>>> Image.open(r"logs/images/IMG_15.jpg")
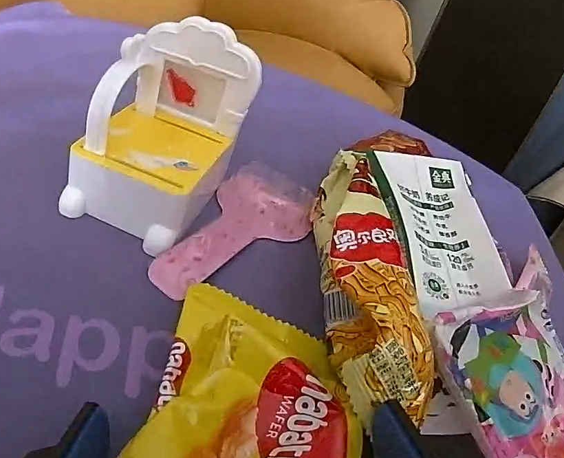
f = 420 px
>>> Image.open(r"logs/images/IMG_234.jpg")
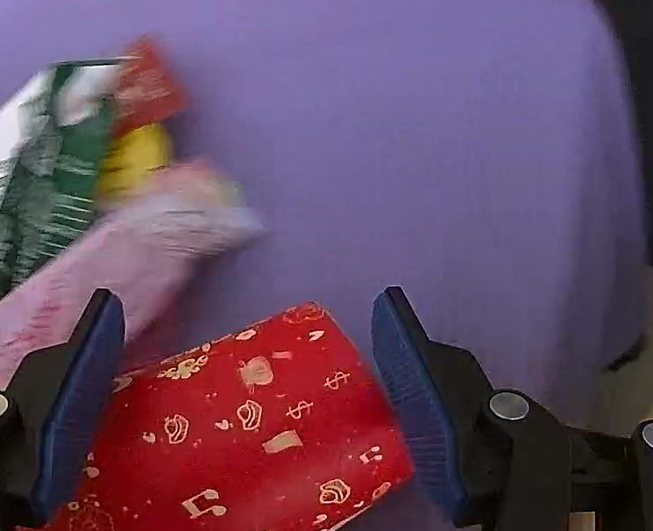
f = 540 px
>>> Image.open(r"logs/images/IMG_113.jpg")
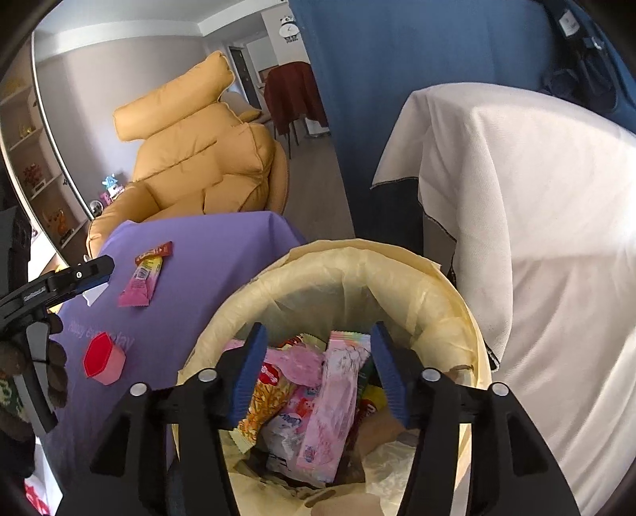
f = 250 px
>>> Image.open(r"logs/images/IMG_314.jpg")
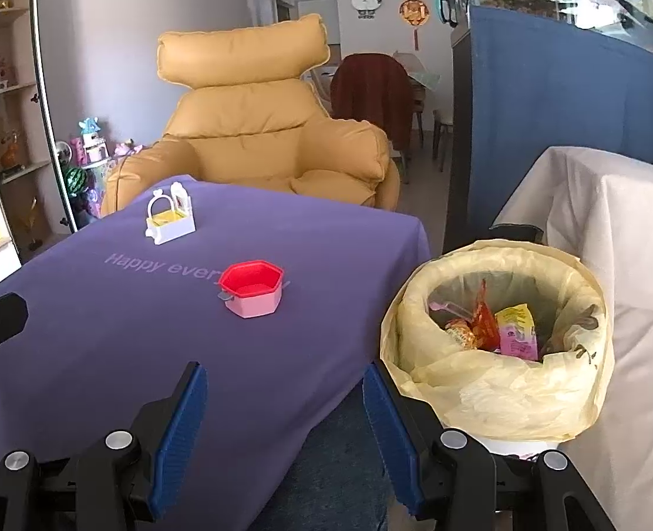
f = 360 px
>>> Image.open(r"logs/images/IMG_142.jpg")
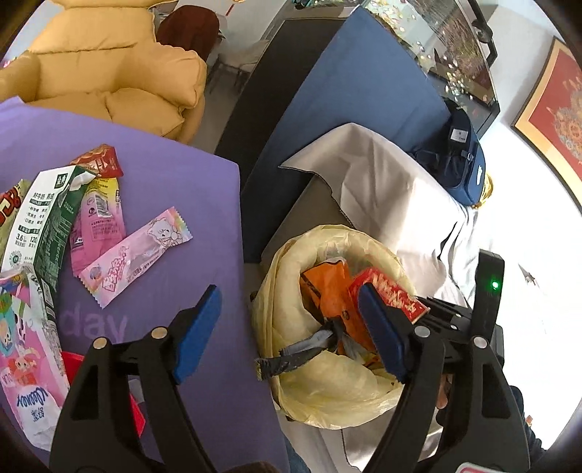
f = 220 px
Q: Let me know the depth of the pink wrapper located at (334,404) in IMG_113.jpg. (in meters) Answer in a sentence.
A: The pink wrapper located at (334,404) in IMG_113.jpg has a depth from the camera of 0.163 meters.
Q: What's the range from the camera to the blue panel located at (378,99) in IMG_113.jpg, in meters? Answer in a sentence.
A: The camera sees the blue panel located at (378,99) in IMG_113.jpg at a depth of 0.366 meters.
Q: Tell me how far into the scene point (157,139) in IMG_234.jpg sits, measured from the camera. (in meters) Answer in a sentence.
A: Seen from the camera, point (157,139) in IMG_234.jpg lies at a depth of 0.202 meters.
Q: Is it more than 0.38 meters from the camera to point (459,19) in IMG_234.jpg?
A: nope
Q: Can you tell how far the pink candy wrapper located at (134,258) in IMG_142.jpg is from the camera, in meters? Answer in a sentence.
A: Measured from the camera, the pink candy wrapper located at (134,258) in IMG_142.jpg is 0.149 meters away.
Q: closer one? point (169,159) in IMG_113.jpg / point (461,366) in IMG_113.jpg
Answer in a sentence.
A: Between point (461,366) in IMG_113.jpg and point (169,159) in IMG_113.jpg, the nearer to the camera turns out to be point (461,366) in IMG_113.jpg.
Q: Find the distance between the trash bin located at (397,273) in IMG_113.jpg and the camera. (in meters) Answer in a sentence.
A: The distance between the lens and the trash bin located at (397,273) in IMG_113.jpg is 0.181 meters.
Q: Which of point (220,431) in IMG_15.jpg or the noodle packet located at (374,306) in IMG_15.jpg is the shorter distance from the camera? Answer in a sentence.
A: Depth-wise, of point (220,431) in IMG_15.jpg and the noodle packet located at (374,306) in IMG_15.jpg, the nearer is point (220,431) in IMG_15.jpg.
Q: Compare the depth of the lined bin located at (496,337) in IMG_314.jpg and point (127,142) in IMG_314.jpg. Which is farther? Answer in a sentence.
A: Measured from the camera, the farther of the lined bin located at (496,337) in IMG_314.jpg and point (127,142) in IMG_314.jpg is point (127,142) in IMG_314.jpg.
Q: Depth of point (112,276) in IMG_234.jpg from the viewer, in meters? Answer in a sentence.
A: The camera depth at point (112,276) in IMG_234.jpg is 0.153 meters.
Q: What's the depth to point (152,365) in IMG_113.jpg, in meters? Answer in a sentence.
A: Point (152,365) in IMG_113.jpg lies at roughly 0.223 meters from the camera.
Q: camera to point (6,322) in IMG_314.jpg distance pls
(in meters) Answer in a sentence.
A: Looking through the camera, point (6,322) in IMG_314.jpg is about 0.105 meters away.
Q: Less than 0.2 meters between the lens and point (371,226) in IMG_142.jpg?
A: nope
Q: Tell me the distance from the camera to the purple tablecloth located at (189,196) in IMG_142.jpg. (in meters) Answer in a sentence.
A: Measured from the camera, the purple tablecloth located at (189,196) in IMG_142.jpg is 0.247 meters away.
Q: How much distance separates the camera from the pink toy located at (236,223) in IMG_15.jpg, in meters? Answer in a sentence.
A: By my estimate, the pink toy located at (236,223) in IMG_15.jpg is 0.196 meters from the camera.
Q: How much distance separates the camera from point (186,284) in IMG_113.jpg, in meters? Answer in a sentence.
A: Point (186,284) in IMG_113.jpg appears at a camera distance of 0.309 meters.
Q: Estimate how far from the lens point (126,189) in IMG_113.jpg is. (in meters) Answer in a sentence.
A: Relative to the camera, point (126,189) in IMG_113.jpg sits at a depth of 0.745 meters.
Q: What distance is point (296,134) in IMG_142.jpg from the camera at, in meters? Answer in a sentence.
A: The depth of point (296,134) in IMG_142.jpg is 0.514 meters.
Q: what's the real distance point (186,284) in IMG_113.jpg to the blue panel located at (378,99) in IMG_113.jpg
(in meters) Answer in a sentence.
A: Between point (186,284) in IMG_113.jpg and the blue panel located at (378,99) in IMG_113.jpg, the distance is 0.449 meters.
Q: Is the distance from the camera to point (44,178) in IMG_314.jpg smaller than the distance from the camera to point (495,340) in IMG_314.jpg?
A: nope
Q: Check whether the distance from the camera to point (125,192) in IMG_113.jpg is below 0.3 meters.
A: nope
